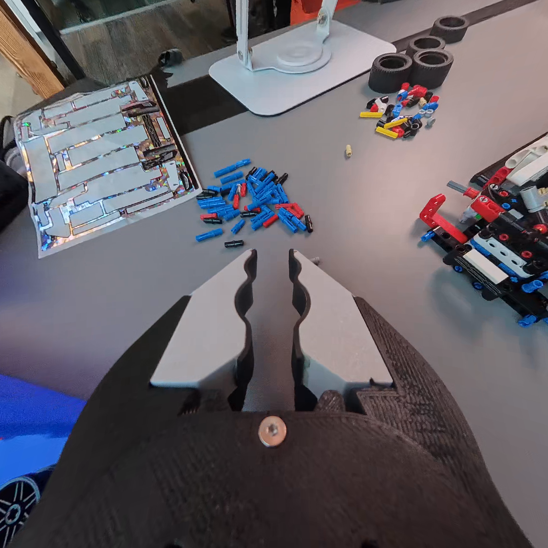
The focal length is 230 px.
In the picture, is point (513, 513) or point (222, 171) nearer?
point (513, 513)

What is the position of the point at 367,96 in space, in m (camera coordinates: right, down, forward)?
(0.112, -0.213, 0.276)

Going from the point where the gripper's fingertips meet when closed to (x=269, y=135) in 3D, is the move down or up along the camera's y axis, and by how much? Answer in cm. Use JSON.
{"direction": "up", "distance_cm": 14.2}

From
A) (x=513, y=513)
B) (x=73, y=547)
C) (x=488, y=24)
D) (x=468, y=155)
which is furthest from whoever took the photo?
(x=488, y=24)

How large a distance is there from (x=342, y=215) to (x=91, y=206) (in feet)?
0.791

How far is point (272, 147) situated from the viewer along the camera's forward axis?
0.825ft

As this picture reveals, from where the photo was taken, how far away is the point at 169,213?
0.729 feet

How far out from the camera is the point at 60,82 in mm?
1650

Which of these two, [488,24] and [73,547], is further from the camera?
[488,24]

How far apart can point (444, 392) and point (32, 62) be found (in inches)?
103.28

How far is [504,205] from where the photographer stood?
0.162m

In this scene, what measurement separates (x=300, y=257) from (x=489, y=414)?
14.3cm

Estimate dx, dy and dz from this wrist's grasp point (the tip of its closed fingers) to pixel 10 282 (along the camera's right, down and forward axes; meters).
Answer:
(-0.232, 0.022, 0.050)

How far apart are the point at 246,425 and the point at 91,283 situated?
20.9 cm

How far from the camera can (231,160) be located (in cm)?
24.8

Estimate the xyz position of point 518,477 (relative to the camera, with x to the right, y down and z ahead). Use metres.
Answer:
(0.128, 0.106, 0.120)

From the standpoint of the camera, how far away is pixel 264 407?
14.4cm

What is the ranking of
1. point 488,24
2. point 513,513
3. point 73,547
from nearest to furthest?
point 73,547, point 513,513, point 488,24

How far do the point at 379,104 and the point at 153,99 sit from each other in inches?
10.13

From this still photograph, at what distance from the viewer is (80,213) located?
224 millimetres

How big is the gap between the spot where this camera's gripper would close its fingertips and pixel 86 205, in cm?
20.5

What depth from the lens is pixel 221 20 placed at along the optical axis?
2.125 metres

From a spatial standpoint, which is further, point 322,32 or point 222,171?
point 322,32

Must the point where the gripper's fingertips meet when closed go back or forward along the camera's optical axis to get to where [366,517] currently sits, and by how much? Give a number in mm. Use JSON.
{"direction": "back", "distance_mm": 113}

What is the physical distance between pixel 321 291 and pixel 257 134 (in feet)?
0.787

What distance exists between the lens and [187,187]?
232mm

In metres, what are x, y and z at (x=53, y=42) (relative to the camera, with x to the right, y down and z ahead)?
(-1.151, -1.206, 1.199)
